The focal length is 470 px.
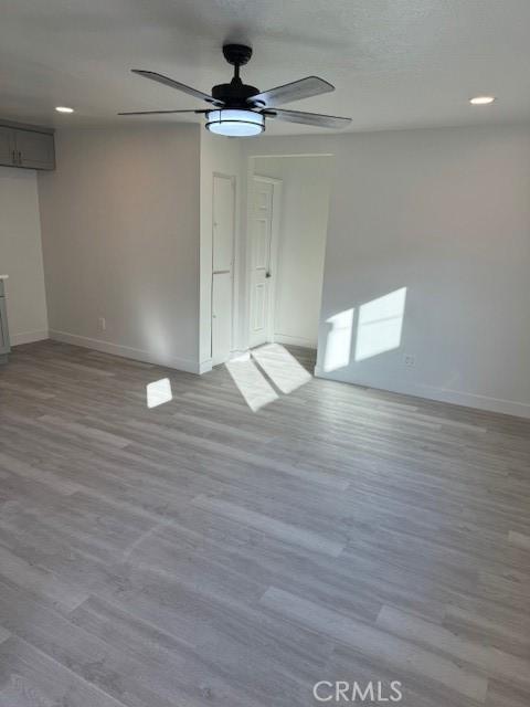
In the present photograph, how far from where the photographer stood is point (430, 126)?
4.12 meters

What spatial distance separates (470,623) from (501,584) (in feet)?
1.12

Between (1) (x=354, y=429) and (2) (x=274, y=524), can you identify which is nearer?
(2) (x=274, y=524)

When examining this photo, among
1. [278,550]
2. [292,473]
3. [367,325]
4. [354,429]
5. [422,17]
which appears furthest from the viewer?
[367,325]

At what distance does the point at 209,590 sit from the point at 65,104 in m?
3.96

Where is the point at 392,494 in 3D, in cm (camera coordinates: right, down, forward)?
(82, 90, 303)

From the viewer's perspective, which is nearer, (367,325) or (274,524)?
(274,524)

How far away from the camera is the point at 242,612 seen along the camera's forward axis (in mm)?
2043

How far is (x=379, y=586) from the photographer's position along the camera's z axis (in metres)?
2.24

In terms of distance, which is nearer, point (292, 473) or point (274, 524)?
point (274, 524)

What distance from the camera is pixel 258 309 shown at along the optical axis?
6.35 meters

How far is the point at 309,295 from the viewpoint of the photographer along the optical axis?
6371 mm

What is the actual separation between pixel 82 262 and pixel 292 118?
155 inches

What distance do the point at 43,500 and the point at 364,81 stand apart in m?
3.18

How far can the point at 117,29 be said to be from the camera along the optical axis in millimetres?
2314

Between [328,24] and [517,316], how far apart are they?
3.05m

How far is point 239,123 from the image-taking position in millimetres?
2377

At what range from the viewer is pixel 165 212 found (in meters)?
4.94

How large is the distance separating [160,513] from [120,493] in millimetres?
340

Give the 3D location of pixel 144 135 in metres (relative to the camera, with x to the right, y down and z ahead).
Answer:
(-1.25, -2.25, 4.88)

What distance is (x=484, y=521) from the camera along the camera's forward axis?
2.76 m

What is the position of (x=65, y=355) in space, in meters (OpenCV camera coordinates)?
(-2.38, 0.02, 5.64)

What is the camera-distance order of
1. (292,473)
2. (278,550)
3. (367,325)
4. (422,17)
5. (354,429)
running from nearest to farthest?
(422,17) < (278,550) < (292,473) < (354,429) < (367,325)
